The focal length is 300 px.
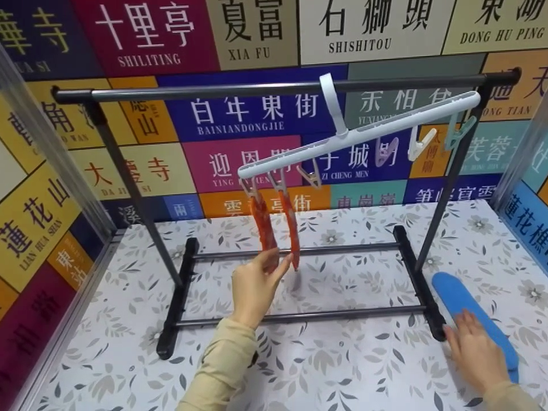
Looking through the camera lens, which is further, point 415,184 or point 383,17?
point 415,184

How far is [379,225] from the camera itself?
865 millimetres

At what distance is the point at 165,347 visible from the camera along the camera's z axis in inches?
24.79

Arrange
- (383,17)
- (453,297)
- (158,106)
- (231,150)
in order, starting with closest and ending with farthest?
(383,17)
(453,297)
(158,106)
(231,150)

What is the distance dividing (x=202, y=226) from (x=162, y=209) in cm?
13.3

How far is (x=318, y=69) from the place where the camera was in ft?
2.152

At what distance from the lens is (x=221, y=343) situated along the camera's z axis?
1.431ft

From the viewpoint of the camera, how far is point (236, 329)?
45.0cm

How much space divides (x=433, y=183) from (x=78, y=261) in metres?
1.055

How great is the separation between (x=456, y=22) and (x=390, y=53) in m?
0.138

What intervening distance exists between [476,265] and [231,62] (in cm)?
76.1

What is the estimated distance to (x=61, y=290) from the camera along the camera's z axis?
838 mm

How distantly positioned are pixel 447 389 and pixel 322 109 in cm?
64.7

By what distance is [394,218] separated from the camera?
2.897 ft

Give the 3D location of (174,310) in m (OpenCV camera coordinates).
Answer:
(-0.225, 0.241, 0.704)

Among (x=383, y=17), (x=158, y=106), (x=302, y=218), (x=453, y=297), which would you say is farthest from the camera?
(x=302, y=218)

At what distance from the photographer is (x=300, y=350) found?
0.614 metres

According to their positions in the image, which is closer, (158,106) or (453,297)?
(453,297)

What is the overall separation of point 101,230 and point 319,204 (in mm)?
675

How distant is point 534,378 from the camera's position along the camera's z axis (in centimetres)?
52.5

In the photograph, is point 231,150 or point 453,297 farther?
point 231,150

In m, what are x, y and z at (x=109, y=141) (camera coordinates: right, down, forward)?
(-0.247, -0.096, 0.477)

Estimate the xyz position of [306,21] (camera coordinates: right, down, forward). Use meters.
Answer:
(0.064, -0.359, 0.592)
